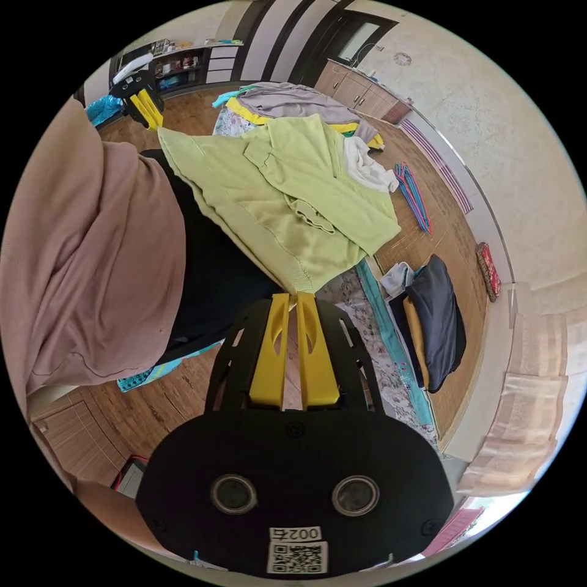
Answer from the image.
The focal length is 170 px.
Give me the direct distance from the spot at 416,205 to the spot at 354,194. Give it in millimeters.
Close to 471 mm.
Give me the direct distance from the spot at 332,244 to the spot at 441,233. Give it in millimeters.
Close to 1107 mm.
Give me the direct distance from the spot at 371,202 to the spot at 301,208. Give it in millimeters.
Close to 356 mm.
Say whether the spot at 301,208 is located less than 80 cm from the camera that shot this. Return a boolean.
true
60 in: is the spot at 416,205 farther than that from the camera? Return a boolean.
false
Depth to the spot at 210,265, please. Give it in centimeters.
27.0 cm from the camera.
